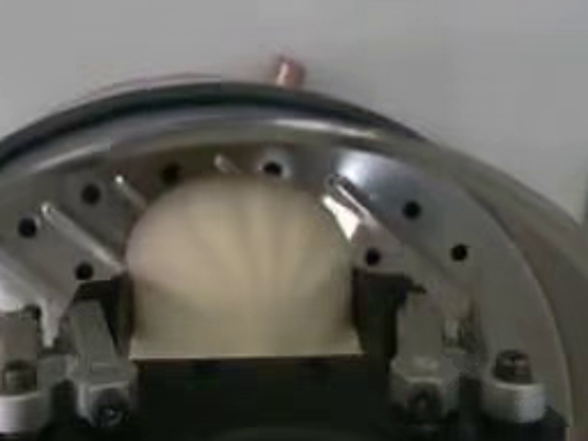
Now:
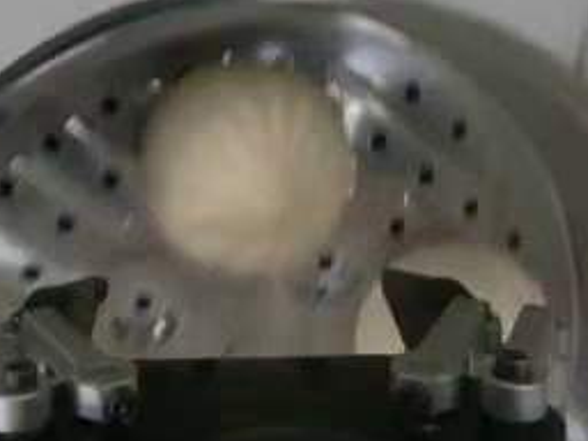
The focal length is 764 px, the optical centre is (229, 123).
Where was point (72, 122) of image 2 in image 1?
[47, 206]
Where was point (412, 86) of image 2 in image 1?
[412, 205]
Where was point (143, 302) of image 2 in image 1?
hidden
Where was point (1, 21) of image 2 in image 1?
[3, 74]
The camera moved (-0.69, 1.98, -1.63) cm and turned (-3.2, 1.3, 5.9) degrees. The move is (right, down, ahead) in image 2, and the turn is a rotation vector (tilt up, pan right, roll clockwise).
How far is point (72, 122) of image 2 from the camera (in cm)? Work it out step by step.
Match in image 1: (47, 206)
Lens distortion: small
Without the rotation = (47, 206) rotated by (3.2, -1.3, -5.9) degrees = (37, 183)
Shift in y = 183 - 122 = 61 px
Pixels from centre = 183 - 123 = 60 px
Depth = (focal length * move down - pixels from centre * move ahead) / shift = (764 * 1.98 - 60 * (-1.63)) / 61 = (1512.72 - (-97.8)) / 61 = 1610.52 / 61 = 26.4 cm
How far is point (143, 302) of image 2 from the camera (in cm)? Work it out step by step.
Match in image 1: hidden, so can't triangulate
Estimated depth ≈ 28.9 cm
